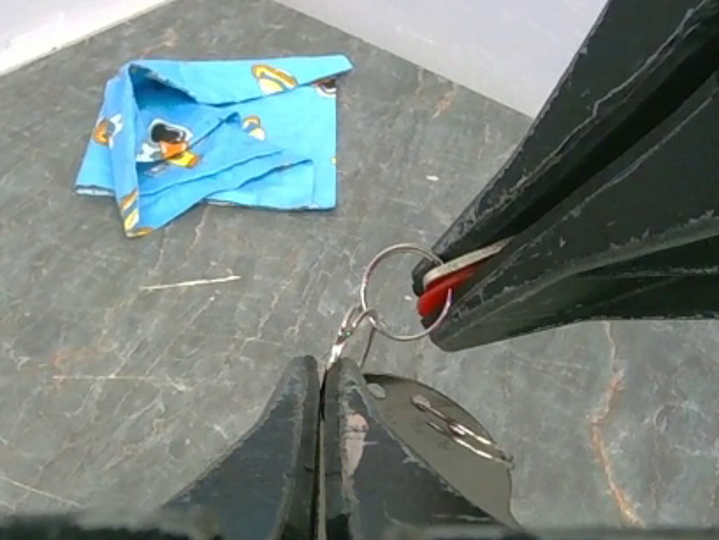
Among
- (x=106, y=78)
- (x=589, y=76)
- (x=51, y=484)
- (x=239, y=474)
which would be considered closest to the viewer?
(x=239, y=474)

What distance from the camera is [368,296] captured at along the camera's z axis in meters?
0.537

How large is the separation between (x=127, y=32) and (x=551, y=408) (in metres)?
0.554

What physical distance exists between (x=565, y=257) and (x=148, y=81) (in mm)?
573

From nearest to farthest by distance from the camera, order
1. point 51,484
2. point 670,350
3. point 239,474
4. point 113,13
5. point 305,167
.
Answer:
point 239,474 < point 51,484 < point 670,350 < point 305,167 < point 113,13

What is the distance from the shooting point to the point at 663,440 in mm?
485

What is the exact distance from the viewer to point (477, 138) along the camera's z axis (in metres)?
0.698

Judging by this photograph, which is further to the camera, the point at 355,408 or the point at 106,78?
the point at 106,78

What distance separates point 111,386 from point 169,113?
271 mm

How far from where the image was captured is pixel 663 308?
13.7 cm

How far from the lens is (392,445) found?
99 mm

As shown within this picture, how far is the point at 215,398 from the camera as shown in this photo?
467 millimetres

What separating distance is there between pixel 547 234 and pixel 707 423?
17.33 inches

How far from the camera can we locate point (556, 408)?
49.2 cm

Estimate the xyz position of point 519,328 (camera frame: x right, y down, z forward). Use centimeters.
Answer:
(3.0, 1.1, 14.5)

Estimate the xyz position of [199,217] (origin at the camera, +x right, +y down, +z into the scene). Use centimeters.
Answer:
(-12.3, -4.0, 57.9)

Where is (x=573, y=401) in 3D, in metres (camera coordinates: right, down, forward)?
(0.139, 0.086, 0.497)

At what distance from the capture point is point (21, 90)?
26.38 inches

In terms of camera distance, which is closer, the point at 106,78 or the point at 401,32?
the point at 106,78

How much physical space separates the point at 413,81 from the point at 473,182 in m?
0.158

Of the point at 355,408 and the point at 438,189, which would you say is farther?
the point at 438,189

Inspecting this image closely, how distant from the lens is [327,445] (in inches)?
4.02

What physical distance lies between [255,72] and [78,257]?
10.76 inches
